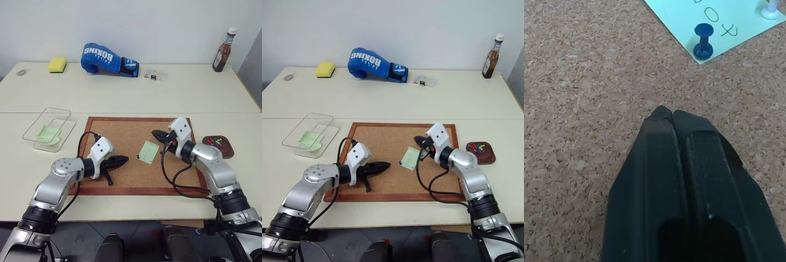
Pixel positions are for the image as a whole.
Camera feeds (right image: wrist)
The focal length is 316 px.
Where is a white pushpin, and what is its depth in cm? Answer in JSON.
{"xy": [774, 2], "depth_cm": 13.4}
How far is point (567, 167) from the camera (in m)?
0.099
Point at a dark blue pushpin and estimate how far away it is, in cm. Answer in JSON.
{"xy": [704, 41], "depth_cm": 12.0}
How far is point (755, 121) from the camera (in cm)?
11.0
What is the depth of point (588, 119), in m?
0.109
